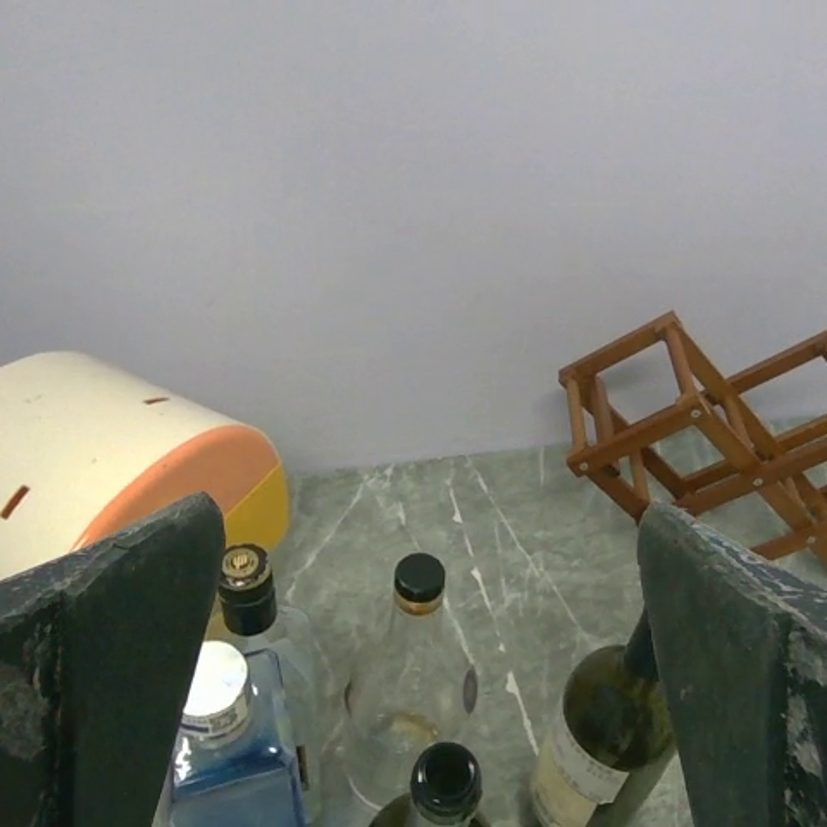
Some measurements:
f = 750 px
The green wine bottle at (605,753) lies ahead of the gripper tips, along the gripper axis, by four centimetres.
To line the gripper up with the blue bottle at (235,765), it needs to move nine centimetres left.
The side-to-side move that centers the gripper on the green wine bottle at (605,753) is nine centimetres right.
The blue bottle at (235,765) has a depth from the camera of thirty-one centimetres.
